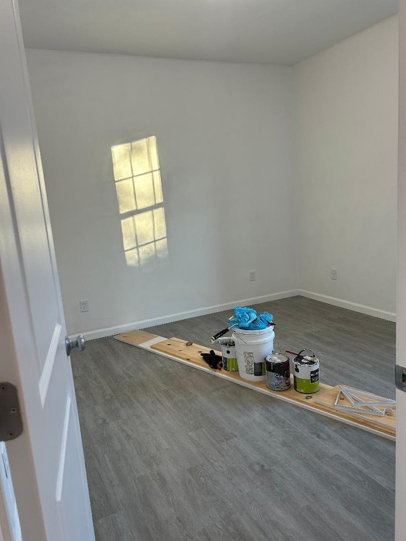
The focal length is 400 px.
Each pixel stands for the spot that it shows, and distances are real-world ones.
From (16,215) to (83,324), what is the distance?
3649 millimetres

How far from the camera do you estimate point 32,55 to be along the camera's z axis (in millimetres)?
3635

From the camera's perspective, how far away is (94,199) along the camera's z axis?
4.06 meters

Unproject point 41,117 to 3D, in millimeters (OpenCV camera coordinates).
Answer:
(-1501, -1428, 3719)

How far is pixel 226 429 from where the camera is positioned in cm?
238

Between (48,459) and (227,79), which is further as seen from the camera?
(227,79)

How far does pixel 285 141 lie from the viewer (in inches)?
196

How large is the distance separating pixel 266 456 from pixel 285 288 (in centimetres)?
334

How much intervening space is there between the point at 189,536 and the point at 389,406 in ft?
4.66

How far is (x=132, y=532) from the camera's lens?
1684mm

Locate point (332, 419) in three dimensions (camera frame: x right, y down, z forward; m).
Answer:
(0.78, 0.90, 2.40)

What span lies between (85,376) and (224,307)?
6.80 ft

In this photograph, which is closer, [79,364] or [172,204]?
[79,364]

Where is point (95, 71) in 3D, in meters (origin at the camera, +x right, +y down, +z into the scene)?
(-1.05, -1.94, 3.90)

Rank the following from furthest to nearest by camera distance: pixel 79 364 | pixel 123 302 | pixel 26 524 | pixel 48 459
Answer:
pixel 123 302
pixel 79 364
pixel 48 459
pixel 26 524

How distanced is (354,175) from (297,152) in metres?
0.99

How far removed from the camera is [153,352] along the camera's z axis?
367 centimetres

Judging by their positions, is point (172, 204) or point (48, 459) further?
point (172, 204)

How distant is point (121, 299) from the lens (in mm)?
4312

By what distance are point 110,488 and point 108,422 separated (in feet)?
2.10

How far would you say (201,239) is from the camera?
15.2 feet

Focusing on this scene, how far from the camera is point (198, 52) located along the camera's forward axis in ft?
13.4

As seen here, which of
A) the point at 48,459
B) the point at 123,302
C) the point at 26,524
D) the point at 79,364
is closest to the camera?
the point at 26,524
